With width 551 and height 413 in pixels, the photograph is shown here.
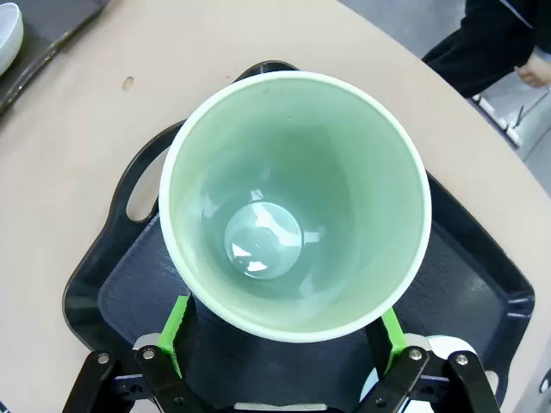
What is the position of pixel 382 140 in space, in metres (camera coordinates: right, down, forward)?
(0.038, -0.027, 0.108)

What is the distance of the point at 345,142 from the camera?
12.3 centimetres

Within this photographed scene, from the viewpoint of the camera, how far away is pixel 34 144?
23.7 cm

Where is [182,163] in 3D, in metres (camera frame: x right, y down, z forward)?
(-0.031, -0.016, 0.097)

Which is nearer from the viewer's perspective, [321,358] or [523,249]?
[321,358]

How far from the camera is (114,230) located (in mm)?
216

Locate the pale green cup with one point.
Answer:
(293, 216)

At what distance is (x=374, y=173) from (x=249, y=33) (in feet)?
0.815

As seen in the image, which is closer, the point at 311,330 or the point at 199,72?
the point at 311,330

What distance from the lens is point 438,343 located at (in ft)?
0.649

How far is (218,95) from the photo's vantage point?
0.307ft

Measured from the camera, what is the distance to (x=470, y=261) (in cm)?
27.5

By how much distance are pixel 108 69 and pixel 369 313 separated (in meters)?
0.317

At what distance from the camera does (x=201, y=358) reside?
22.7 cm

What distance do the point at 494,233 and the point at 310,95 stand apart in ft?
0.978

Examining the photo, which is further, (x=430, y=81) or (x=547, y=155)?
(x=547, y=155)

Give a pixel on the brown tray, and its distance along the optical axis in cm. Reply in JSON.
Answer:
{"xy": [51, 25], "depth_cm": 25.6}

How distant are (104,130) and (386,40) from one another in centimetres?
31.7

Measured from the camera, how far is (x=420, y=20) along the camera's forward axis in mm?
1363
